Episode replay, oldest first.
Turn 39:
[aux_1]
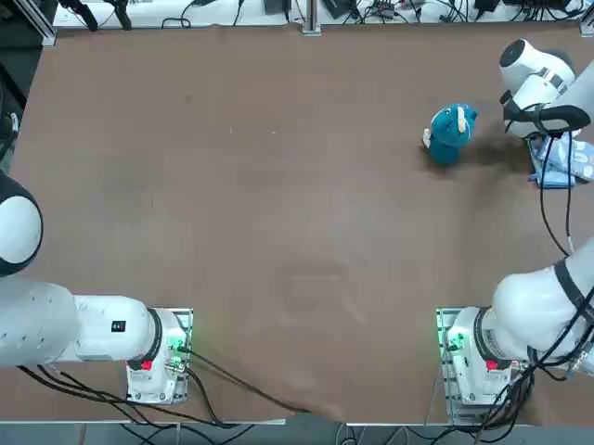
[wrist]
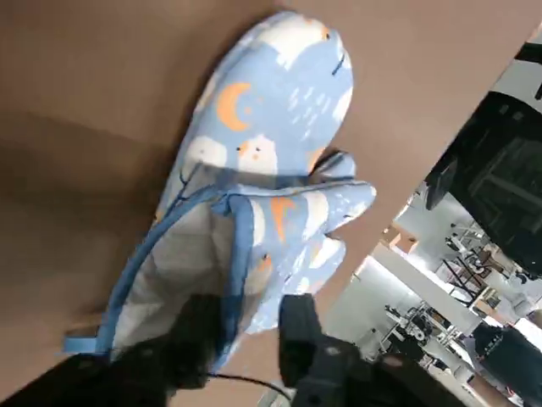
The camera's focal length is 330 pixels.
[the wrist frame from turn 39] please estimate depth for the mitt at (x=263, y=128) 18.1 centimetres
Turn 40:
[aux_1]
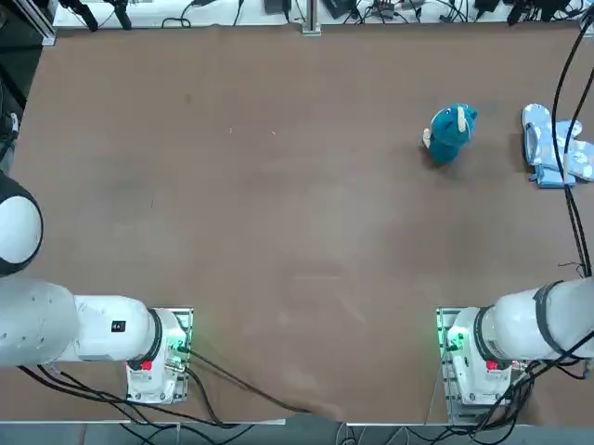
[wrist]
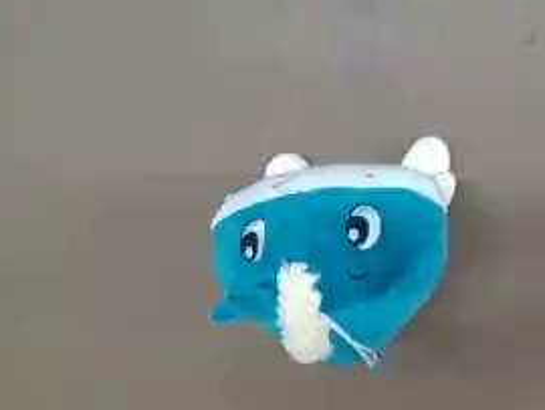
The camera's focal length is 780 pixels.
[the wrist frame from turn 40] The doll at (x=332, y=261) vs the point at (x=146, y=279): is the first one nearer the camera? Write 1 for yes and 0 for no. 1
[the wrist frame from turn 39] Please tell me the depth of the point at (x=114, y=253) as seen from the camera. 19.3 centimetres
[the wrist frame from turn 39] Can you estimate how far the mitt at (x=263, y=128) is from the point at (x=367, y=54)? 11.0 centimetres
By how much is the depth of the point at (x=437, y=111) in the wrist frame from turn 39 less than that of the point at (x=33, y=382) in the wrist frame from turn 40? 31.2 centimetres
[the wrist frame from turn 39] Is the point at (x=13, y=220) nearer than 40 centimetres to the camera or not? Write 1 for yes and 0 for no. 1
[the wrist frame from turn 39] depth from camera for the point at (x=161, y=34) 14.2 centimetres
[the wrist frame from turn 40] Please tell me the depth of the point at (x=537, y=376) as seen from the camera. 58.5 centimetres
